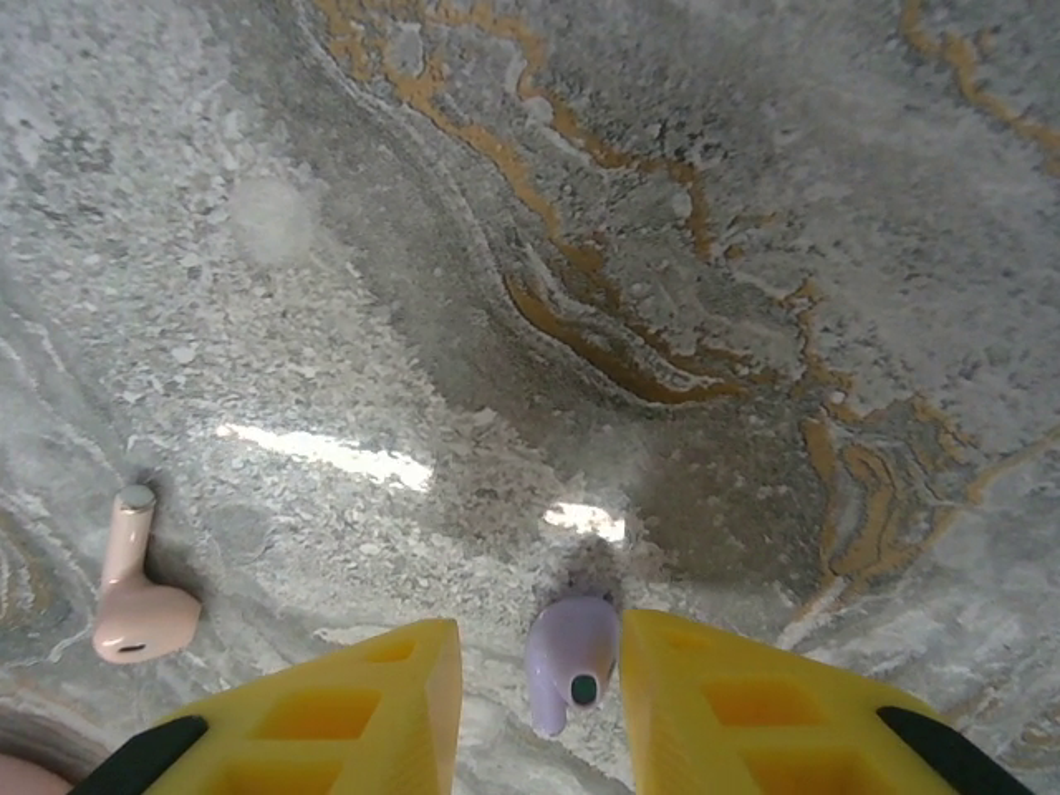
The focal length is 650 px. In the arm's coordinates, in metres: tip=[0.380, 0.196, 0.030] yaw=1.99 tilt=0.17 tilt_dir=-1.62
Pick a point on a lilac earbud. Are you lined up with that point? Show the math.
Lilac earbud: at (572, 641)
Going straight down, the gripper lands at: (544, 619)
Error right in the image ≈ 0.005 m
Error up in the image ≈ -0.002 m
Image right, in the arm's axes = (cos(yaw), sin(yaw)) = (cos(1.99), sin(1.99)) = (-0.407, 0.913)
Image up, in the arm's axes = (-sin(yaw), cos(yaw)) = (-0.913, -0.407)
Move = error right · image right + error up · image up = 0.005 · (-0.407, 0.913) + (-0.002) · (-0.913, -0.407) = (0.000, 0.005) m
New position = tip + move = (0.380, 0.196) + (0.000, 0.005) = (0.380, 0.201) m
Length of the move = √(0.000² + 0.005²) = 0.005 m
Lined up (within 0.02 m)? 0.005 < 0.02, so yes
